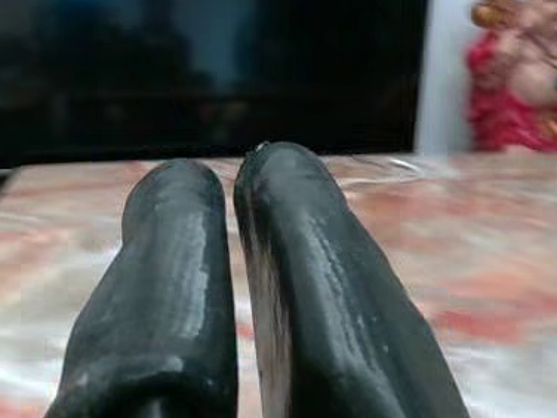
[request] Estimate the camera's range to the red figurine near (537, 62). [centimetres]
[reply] 139.1
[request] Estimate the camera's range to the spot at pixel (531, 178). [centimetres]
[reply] 89.0
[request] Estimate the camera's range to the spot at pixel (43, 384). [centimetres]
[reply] 34.1
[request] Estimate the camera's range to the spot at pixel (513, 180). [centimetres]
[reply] 88.0
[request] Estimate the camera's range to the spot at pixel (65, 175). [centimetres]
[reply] 81.7
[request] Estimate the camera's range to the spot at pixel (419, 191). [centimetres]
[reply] 81.0
